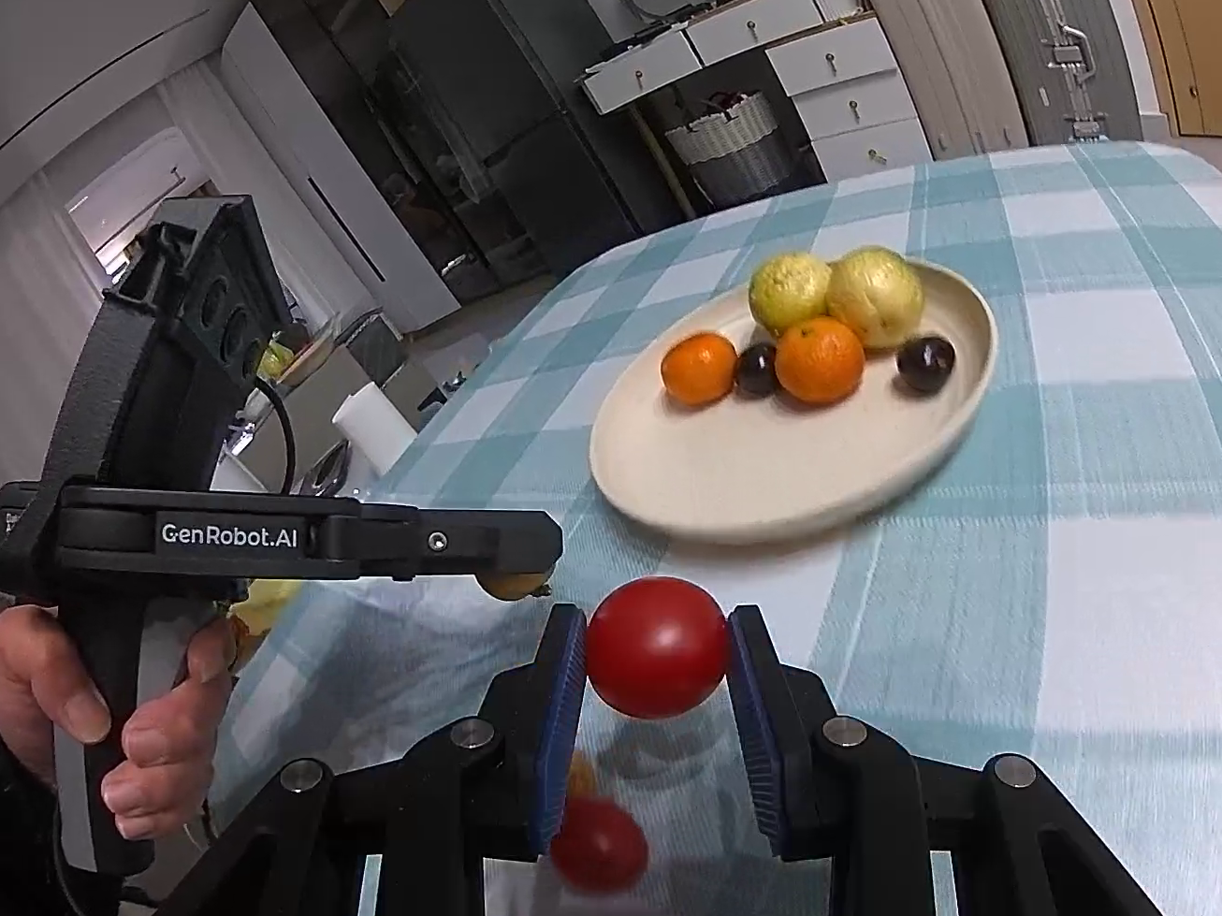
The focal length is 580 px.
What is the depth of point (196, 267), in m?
0.11
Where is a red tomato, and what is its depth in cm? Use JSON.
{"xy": [655, 641], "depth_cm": 10.9}
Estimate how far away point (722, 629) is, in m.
0.12
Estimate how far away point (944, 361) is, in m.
0.22
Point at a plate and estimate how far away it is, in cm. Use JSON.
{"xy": [775, 468], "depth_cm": 24.8}
